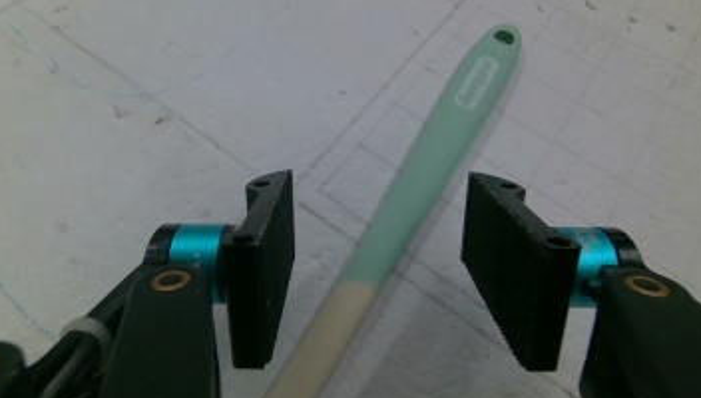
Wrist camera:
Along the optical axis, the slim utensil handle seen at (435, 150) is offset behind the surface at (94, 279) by twenty-one millimetres.
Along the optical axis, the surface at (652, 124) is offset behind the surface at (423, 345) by thirty-five millimetres.
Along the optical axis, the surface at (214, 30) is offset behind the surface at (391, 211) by twenty-eight millimetres.
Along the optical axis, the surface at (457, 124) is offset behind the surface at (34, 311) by twenty-nine millimetres.
